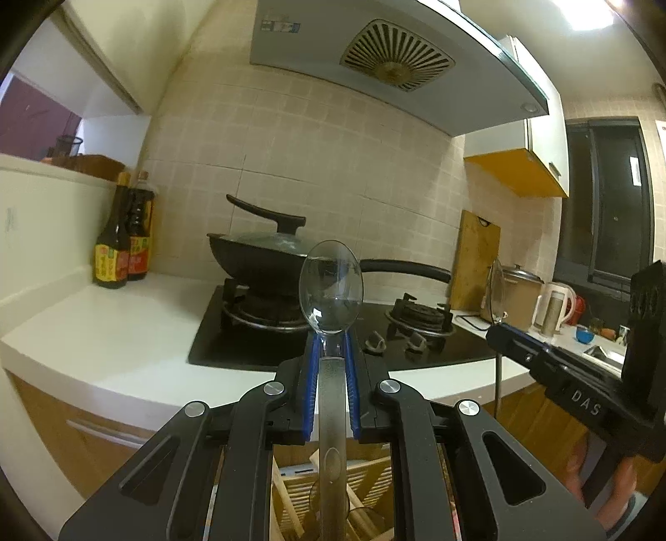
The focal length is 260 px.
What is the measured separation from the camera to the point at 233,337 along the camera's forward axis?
0.397m

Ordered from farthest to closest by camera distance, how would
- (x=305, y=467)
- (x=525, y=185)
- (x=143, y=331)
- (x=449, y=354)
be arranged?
(x=525, y=185), (x=449, y=354), (x=143, y=331), (x=305, y=467)

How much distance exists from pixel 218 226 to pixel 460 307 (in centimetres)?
104.3

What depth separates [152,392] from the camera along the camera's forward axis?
0.212m

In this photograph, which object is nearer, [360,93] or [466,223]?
[360,93]

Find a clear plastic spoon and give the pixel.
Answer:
(331, 286)

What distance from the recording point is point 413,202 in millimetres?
941

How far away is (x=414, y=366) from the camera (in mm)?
423

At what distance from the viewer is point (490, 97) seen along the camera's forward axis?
56.2 centimetres

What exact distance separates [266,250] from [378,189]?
623 mm

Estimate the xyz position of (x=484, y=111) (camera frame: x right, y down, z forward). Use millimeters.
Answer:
(551, -597, 661)

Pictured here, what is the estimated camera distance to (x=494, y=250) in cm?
112.1

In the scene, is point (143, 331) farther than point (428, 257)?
No

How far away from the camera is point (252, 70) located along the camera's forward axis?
64.2 centimetres

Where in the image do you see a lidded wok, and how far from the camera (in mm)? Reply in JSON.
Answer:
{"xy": [258, 258], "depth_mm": 409}

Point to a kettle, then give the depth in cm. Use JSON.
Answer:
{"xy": [545, 304], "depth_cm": 83.6}

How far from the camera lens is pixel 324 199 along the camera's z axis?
83.0cm

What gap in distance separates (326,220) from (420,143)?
0.519 metres

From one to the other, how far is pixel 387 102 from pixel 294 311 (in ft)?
2.822

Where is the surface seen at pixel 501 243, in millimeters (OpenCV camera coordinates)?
(926, -182, 1175)

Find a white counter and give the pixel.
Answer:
(104,333)

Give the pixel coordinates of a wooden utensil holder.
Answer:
(366, 500)
